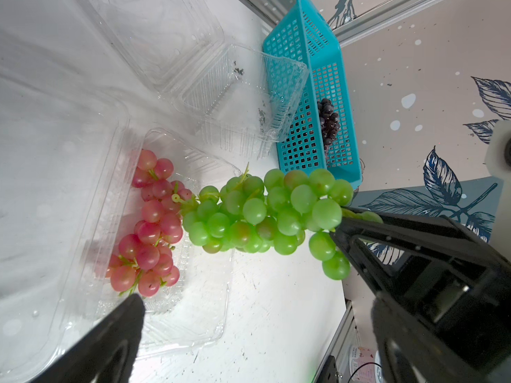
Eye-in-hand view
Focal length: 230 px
Which one's closer to the fingers, the turquoise basket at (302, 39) or the container at (145, 7)? Answer in a sentence. The container sits closer.
Tell me the gap between the fingertips and the lid at (23, 146). (in cm) Tell me briefly. 20.3 centimetres from the fingertips.
